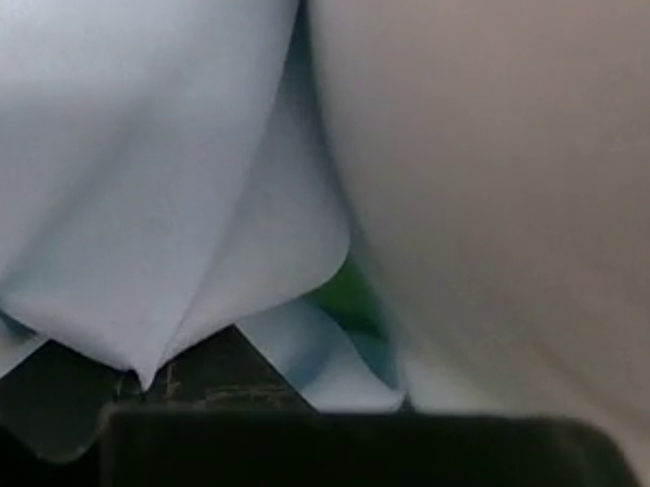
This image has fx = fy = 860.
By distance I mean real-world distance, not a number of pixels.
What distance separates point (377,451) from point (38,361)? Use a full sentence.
Taking depth into account, point (377,451) and point (38,361) are 2.5 inches apart.

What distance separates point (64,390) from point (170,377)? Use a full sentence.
Taking depth into account, point (64,390) and point (170,377) are 0.5 inches apart.

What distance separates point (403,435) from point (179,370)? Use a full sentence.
Taking depth into account, point (403,435) and point (179,370) are 2.4 inches apart.

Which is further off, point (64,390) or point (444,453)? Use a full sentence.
From the camera's viewpoint, the farther of point (64,390) and point (444,453) is point (64,390).

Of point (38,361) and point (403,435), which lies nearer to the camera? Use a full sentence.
When point (38,361) and point (403,435) are compared by distance to the camera, the closer is point (403,435).

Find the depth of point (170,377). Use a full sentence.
Point (170,377) appears at a camera distance of 3.6 inches.

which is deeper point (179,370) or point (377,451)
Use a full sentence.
Ranking point (179,370) and point (377,451) by depth, the farther comes out as point (179,370).

